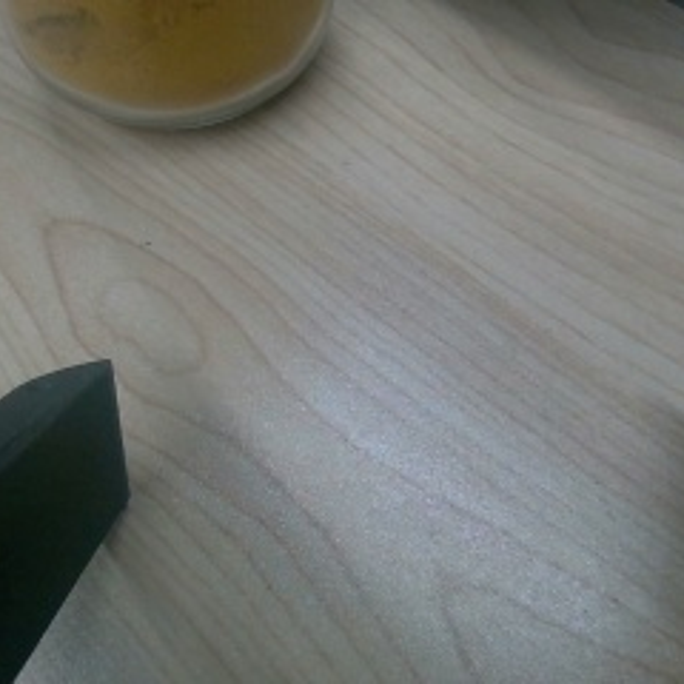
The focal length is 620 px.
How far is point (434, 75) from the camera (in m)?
0.125
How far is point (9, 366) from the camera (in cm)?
9.7
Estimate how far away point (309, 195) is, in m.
0.111
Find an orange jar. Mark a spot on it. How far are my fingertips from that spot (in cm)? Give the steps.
Where the fingertips would meet: at (415, 378), depth: about 11.2 cm
Orange jar: at (169, 64), depth: about 10.1 cm
Ahead = object depth - fingertip depth = 10.1 - 11.2 = -1.1 cm
Right of the fingertips: about -4.1 cm
Down from the fingertips: about -5.2 cm
Total distance = sqrt(ahead^2 + right^2 + down^2) = sqrt((-1.1)^2 + (-4.1)^2 + (-5.2)^2) = 6.7 cm
